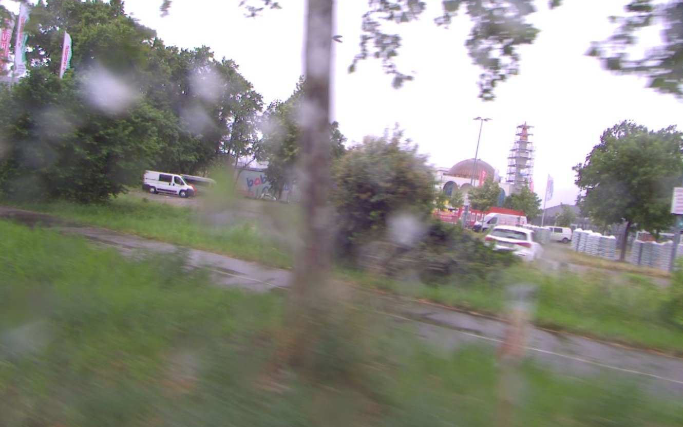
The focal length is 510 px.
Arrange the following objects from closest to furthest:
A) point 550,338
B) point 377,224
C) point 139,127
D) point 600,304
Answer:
point 550,338 → point 600,304 → point 377,224 → point 139,127

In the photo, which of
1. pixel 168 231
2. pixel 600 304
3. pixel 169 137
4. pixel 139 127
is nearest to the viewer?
pixel 600 304

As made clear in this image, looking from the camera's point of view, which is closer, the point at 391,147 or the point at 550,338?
the point at 550,338

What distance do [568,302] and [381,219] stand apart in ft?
13.5

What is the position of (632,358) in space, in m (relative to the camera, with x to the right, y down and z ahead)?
(4.02, 1.93, 7.00)

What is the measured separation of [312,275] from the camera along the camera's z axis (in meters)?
3.82

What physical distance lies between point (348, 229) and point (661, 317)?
6553 mm

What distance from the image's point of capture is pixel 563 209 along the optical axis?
68080 millimetres

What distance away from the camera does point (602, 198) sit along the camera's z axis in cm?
2948

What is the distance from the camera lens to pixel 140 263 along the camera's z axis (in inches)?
258

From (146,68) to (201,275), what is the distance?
2.65 metres

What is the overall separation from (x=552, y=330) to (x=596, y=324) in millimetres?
746

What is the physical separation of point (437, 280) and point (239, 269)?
13.9 feet

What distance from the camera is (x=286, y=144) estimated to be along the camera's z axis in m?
22.3

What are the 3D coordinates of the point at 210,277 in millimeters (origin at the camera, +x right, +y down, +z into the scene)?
(-1696, 807, 6578)

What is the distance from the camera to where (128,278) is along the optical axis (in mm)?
6161

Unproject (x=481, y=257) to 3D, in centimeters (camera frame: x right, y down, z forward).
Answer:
(317, 97, 1149)

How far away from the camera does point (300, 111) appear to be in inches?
892

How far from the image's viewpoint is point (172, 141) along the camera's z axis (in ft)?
175

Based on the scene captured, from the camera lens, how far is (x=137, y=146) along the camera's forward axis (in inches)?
749

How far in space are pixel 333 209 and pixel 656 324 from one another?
7.74 metres

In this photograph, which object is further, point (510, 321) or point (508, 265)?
point (508, 265)

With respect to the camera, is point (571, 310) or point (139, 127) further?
point (139, 127)
